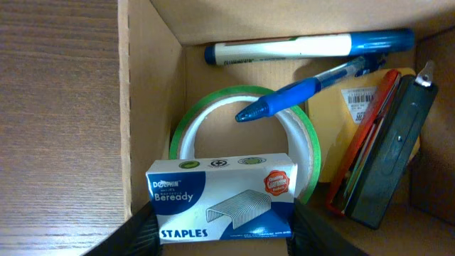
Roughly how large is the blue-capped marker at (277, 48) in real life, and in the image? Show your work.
Actual size: about 13.9 cm
Endpoints: (204, 54), (413, 39)
Size in pixels = sqrt((413 - 204)^2 + (54 - 39)^2) = 210 px
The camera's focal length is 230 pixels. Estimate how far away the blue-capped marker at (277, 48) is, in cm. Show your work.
Distance = focal length * actual size / size in pixels = 230 * 13.9 / 210 = 15.2 cm
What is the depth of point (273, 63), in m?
0.181
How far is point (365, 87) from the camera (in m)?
0.162
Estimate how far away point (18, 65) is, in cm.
19.0
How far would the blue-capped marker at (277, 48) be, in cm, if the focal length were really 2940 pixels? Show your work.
Distance = focal length * actual size / size in pixels = 2940 * 13.9 / 210 = 194.6 cm
